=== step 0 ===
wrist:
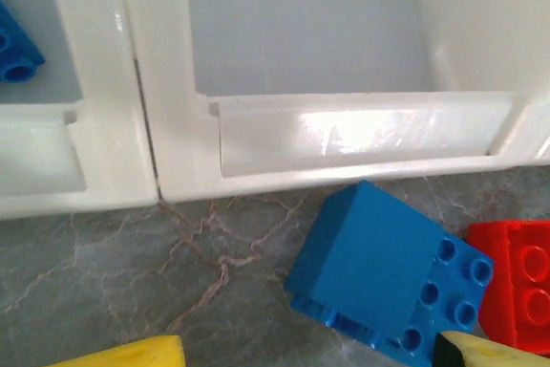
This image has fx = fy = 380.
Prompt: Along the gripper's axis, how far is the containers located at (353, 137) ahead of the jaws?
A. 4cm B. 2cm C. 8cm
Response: A. 4cm

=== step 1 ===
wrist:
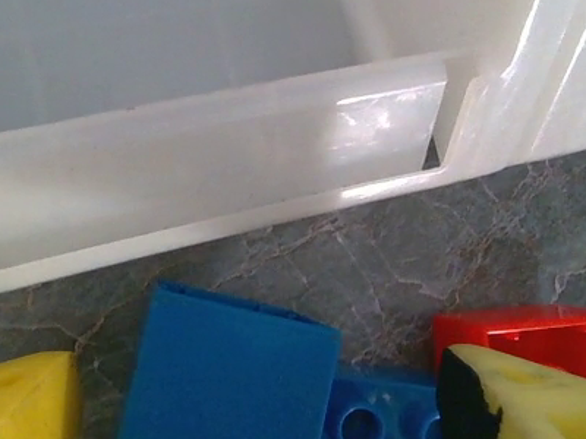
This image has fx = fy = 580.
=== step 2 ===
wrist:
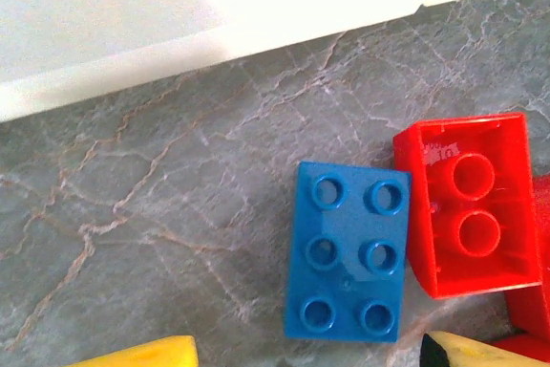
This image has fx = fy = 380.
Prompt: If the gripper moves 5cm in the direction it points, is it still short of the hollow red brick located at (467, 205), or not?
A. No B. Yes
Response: A. No

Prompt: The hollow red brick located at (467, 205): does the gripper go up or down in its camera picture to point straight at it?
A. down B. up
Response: B. up

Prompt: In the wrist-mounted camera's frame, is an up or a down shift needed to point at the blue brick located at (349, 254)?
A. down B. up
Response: B. up

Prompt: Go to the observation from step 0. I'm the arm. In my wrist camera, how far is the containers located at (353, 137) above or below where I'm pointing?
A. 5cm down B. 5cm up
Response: B. 5cm up

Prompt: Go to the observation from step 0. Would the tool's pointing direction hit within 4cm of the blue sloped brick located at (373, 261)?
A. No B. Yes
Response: B. Yes

